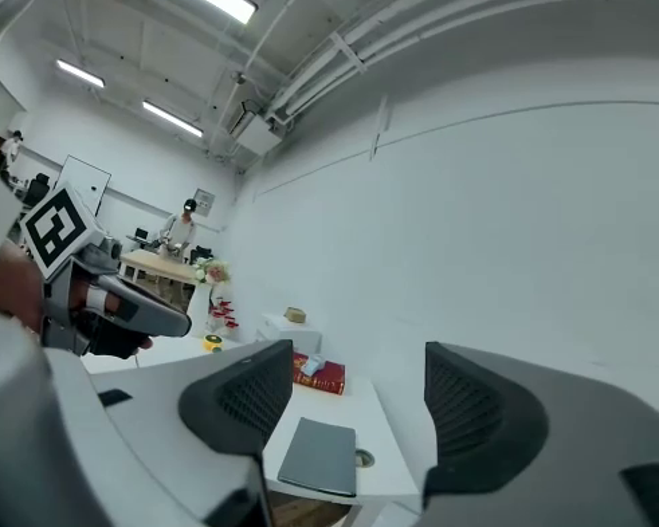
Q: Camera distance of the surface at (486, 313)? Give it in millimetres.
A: 616
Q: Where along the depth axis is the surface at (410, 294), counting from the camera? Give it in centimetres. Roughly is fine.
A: 89
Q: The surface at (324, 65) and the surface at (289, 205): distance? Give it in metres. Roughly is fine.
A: 1.43
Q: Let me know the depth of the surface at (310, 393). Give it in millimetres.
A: 670
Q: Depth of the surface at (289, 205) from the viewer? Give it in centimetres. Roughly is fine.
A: 219
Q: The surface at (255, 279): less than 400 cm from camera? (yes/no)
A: Yes.
